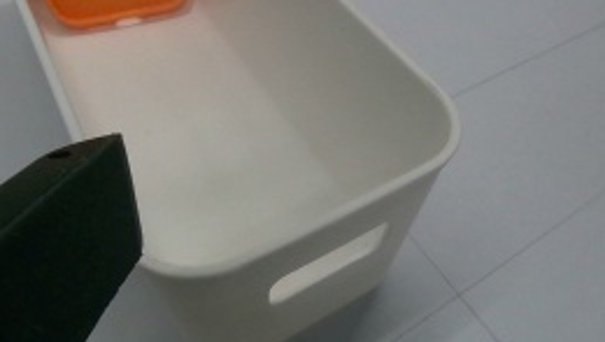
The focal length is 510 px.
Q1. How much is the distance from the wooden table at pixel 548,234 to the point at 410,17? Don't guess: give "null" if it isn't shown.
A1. null

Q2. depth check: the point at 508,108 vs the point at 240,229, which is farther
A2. the point at 508,108

